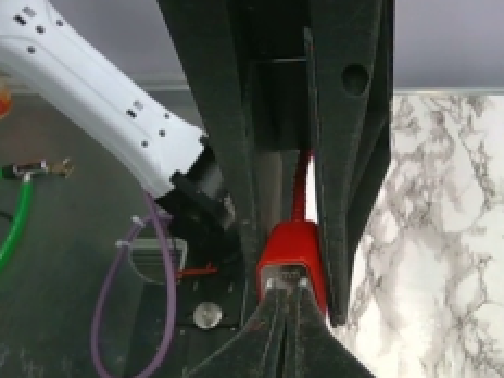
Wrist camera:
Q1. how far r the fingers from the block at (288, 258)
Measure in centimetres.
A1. 1.6 centimeters

